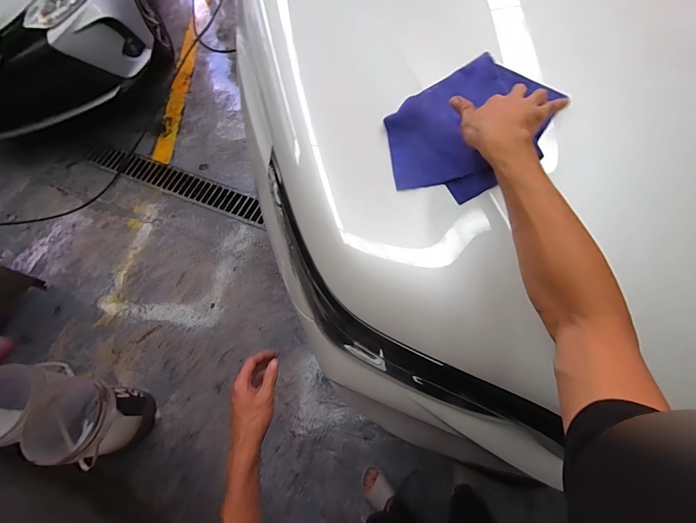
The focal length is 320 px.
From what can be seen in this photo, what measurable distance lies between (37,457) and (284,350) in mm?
1035

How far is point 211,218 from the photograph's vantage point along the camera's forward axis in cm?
205.6

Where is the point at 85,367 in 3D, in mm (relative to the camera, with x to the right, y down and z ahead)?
(-1435, 580, 1745)

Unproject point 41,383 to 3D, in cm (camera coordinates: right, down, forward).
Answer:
(-127.4, 50.7, 132.5)

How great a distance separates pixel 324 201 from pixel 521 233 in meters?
0.38

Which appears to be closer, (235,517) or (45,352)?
(235,517)

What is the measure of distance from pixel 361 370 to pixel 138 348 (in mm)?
1586

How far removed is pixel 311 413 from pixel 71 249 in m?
1.91

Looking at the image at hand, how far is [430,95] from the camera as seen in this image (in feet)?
1.85

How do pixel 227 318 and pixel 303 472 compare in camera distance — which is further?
pixel 227 318

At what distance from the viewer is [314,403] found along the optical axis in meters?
1.52

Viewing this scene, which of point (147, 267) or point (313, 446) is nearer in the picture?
point (313, 446)

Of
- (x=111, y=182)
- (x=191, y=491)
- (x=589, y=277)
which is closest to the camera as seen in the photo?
(x=589, y=277)

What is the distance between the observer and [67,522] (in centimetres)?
125.2

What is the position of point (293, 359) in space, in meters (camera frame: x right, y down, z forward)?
(-0.274, 0.495, 1.609)

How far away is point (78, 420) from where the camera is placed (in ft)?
4.79

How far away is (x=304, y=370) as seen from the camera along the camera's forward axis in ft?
5.21

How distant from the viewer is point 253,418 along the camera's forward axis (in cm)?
47.7

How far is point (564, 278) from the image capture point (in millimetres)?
337

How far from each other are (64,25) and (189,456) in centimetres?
259.7

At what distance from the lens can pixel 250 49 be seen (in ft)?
2.59

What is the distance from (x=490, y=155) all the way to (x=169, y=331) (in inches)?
72.47

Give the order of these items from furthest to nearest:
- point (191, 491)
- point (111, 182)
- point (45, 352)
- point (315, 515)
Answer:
point (111, 182) → point (45, 352) → point (191, 491) → point (315, 515)
